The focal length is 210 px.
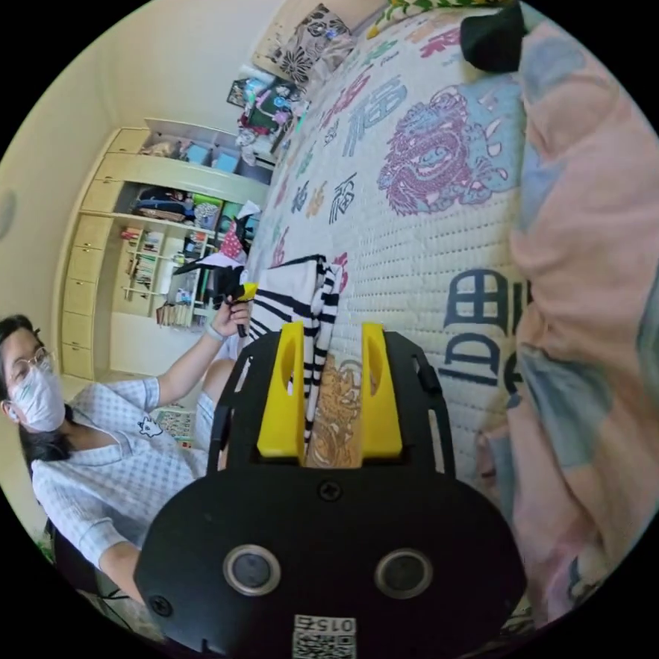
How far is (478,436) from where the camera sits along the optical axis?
87 millimetres

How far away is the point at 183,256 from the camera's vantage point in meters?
2.29

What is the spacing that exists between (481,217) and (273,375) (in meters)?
0.15

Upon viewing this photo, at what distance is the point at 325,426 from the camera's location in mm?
203

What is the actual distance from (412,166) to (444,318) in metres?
0.14

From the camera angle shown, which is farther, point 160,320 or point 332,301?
point 160,320

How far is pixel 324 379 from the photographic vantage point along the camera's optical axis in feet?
0.71

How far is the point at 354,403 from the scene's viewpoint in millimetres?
171

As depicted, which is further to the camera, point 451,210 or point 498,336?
point 451,210

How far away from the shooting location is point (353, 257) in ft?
0.66

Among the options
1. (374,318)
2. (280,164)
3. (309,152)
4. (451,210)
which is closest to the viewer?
(451,210)

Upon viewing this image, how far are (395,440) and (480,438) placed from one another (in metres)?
0.07

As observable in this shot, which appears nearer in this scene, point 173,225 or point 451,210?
point 451,210

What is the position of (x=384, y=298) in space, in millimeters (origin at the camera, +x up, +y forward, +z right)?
(25, 159, 43)

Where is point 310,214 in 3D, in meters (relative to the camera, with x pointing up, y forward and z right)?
(0.193, 0.321, -0.032)

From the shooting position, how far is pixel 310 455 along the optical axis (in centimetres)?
22.1

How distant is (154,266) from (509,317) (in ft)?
10.52

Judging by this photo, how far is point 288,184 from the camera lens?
56.8 centimetres

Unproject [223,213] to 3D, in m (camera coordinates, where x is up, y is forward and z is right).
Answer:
(1.429, 2.168, -1.310)

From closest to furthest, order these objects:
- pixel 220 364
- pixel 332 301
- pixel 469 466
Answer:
pixel 469 466 < pixel 332 301 < pixel 220 364

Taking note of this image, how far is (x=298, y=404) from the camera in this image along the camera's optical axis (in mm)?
73

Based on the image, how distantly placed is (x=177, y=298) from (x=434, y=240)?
299.8 centimetres

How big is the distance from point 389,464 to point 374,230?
0.601ft
